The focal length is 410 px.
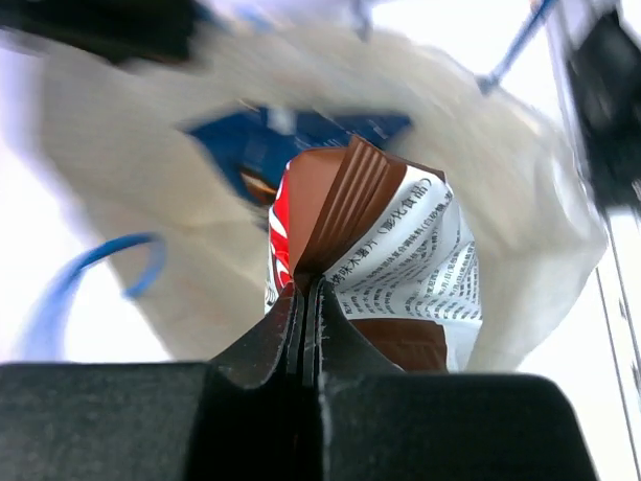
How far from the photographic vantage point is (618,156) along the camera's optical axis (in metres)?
0.407

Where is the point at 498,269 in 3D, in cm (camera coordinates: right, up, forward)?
(18.9, -3.1, 42.9)

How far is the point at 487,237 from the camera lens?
1.435 feet

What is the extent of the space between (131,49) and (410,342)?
0.177 meters

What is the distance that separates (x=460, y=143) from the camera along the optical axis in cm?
46.9

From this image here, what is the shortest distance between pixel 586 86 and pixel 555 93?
0.391ft

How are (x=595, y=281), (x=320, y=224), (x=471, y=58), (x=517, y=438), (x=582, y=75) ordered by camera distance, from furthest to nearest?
(x=471, y=58) > (x=595, y=281) > (x=582, y=75) > (x=320, y=224) > (x=517, y=438)

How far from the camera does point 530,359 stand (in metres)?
0.399

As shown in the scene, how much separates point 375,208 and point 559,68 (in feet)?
1.469

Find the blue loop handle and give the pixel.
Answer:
(68,275)

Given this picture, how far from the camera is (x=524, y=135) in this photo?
45.2 centimetres

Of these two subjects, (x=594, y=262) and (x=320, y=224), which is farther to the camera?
(x=594, y=262)

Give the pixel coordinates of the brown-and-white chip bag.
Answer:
(386, 249)

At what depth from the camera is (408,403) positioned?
0.033m

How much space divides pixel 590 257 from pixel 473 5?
354 millimetres

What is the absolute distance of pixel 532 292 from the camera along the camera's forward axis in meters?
0.412

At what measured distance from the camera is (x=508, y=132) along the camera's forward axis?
0.458 meters

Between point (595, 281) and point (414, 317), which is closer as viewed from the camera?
point (414, 317)

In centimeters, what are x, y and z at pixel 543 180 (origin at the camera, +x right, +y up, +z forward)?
(24.2, 6.5, 43.4)

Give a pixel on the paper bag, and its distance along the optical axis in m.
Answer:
(511, 197), 0.439 m
